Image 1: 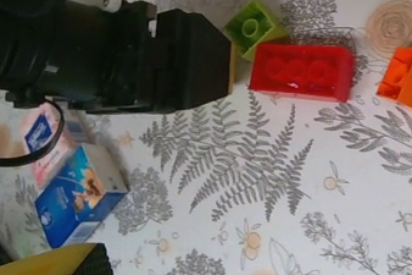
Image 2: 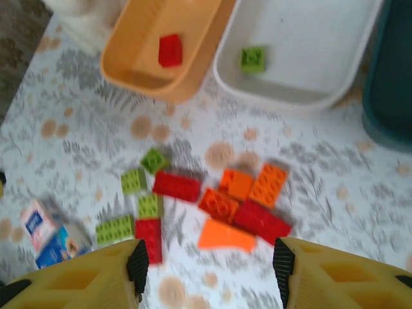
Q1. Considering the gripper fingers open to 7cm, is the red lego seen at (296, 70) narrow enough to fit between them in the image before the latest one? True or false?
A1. True

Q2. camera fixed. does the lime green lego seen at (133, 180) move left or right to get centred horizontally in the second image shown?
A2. right

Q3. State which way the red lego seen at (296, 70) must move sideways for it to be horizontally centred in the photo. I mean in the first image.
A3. left

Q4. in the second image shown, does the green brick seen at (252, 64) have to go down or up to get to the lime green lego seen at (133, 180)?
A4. down

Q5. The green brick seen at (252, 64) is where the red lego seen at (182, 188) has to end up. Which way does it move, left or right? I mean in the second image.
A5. right

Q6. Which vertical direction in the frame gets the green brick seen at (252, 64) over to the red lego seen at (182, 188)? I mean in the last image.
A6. down

